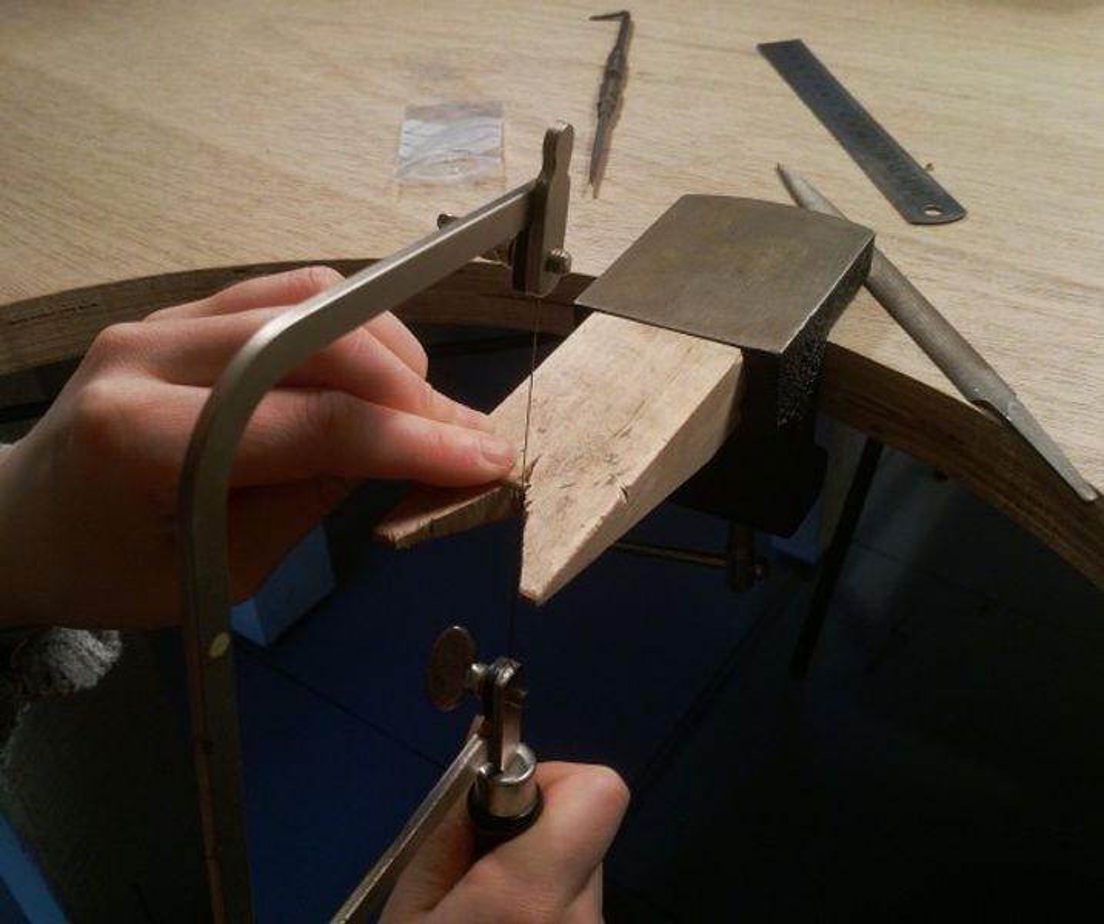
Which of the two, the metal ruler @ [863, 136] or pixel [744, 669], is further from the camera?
Pixel [744, 669], it's more distant.
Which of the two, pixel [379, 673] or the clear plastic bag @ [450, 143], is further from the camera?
Pixel [379, 673], it's more distant.
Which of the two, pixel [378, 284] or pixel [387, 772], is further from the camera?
Pixel [387, 772], it's more distant.
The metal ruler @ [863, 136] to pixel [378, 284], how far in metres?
0.447 meters
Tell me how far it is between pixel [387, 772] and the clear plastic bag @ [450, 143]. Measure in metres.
Roughly 0.531 meters in a straight line.
